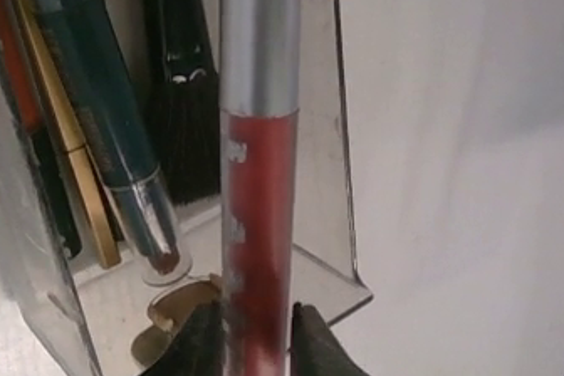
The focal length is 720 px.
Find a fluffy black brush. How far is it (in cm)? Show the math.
Location: (183, 103)
Edge pixels: (144, 16), (204, 10)
Size in pixels = √((204 - 144)² + (16 - 10)²) = 60 px
True size ≈ 1.6 cm
Depth = focal length · true size / size in pixels = 720 · 1.6 / 60 = 19.2 cm
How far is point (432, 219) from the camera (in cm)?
32.5
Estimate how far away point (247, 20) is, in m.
0.11
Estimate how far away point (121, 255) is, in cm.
22.7
